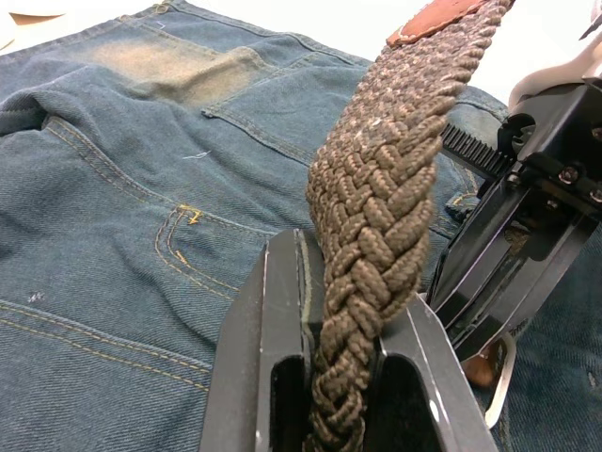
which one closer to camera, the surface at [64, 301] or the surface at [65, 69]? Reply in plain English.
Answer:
That's the surface at [64, 301].
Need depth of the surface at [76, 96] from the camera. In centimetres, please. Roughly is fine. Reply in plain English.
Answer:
Depth: 25 centimeters.
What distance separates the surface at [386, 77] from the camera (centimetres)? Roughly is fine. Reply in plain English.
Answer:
Maybe 8 centimeters.
